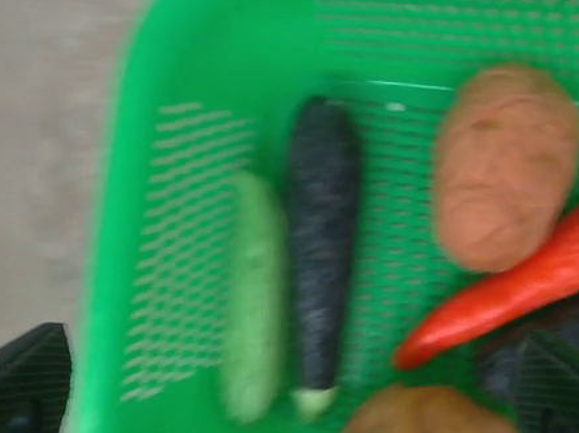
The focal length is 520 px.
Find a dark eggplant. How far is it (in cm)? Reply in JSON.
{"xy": [322, 235], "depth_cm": 24.3}
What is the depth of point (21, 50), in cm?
33.8
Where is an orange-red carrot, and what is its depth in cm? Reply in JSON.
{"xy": [570, 261], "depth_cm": 21.6}
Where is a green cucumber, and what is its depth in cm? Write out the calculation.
Pixel: (256, 313)
Endpoints: (247, 423), (266, 183)
Span in pixels = √((266 − 247)² + (423 − 183)²) = 241 px
True span ≈ 11.9 cm
Distance from the camera = focal length × true span / span in pixels = 520 × 11.9 / 241 = 25.7 cm
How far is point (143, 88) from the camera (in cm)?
20.6
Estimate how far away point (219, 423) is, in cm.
25.5
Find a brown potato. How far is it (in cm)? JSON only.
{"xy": [505, 167], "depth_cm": 20.2}
